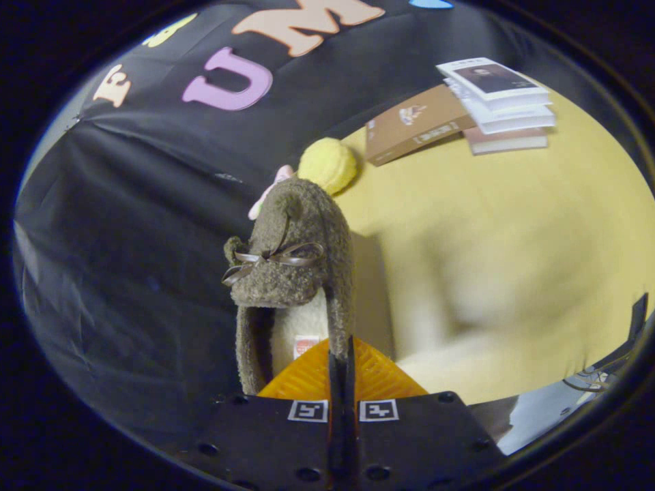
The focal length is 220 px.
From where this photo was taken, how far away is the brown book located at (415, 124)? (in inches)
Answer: About 15.8 in.
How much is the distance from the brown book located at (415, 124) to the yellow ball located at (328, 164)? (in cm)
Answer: About 23.3 cm.
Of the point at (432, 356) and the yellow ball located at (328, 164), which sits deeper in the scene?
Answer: The yellow ball located at (328, 164).
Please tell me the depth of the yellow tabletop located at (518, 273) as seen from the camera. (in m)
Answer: About 0.239 m.
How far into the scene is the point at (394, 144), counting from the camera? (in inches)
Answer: About 17.3 in.
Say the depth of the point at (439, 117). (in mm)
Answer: About 348 mm.
